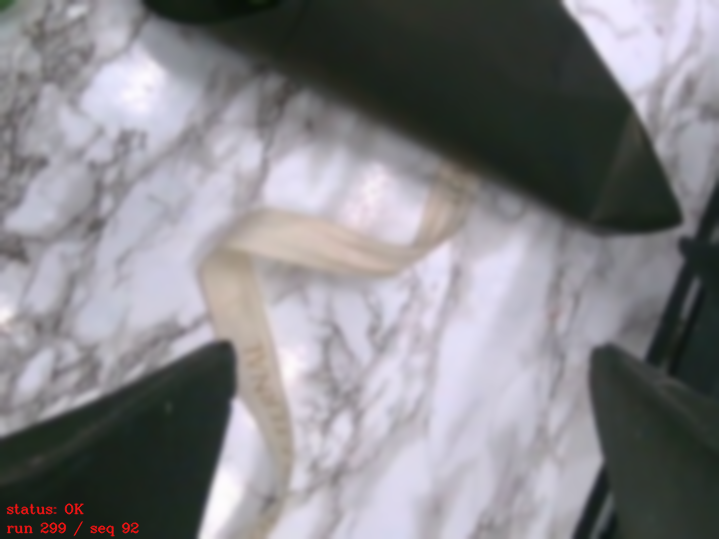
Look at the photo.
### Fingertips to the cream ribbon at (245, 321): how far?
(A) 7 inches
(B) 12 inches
A

